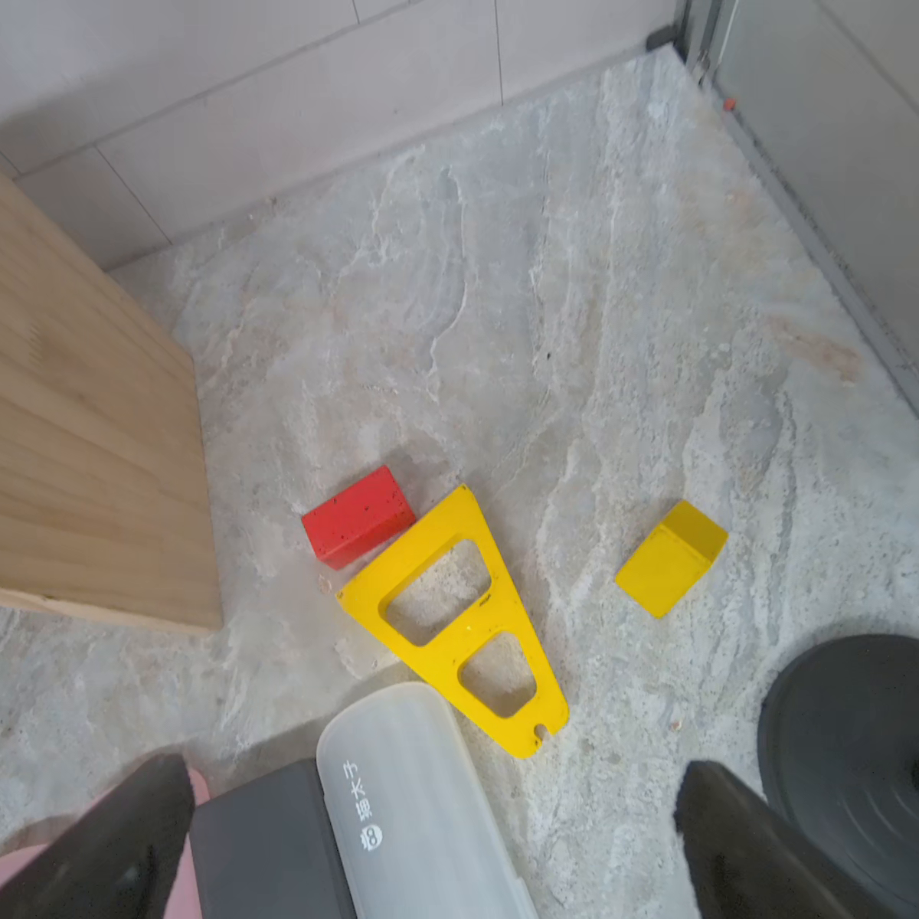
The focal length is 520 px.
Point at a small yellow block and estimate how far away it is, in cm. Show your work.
Pixel: (680, 547)
Edges: (635, 601), (708, 518)
Size in the image = sqrt((708 - 635)^2 + (601 - 518)^2) = 111 px
Physical size ≈ 5.7 cm
Distance = focal length * physical size / size in the image = 520 * 5.7 / 111 = 26.7 cm
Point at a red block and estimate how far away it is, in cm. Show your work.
Pixel: (369, 511)
Edges: (312, 547), (401, 492)
Size in the image = sqrt((401 - 312)^2 + (547 - 492)^2) = 105 px
Physical size ≈ 5.8 cm
Distance = focal length * physical size / size in the image = 520 * 5.8 / 105 = 28.7 cm
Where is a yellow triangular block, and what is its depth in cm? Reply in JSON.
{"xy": [450, 524], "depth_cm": 29.7}
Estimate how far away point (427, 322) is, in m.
0.360
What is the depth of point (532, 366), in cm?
33.4
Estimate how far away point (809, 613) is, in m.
0.259
